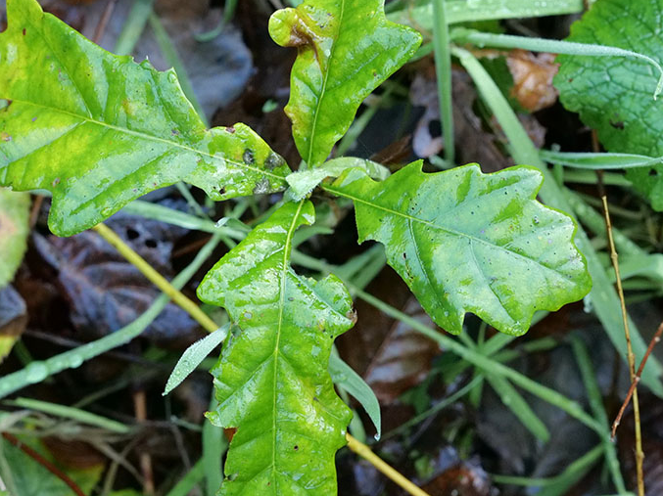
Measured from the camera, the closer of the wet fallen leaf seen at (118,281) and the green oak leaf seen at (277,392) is the green oak leaf.
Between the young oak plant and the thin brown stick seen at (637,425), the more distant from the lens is the thin brown stick.
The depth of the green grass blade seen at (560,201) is 32 centimetres.
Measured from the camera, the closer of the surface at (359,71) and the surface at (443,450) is the surface at (359,71).
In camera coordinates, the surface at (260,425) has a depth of 25 centimetres.
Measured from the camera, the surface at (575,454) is 37 centimetres away.
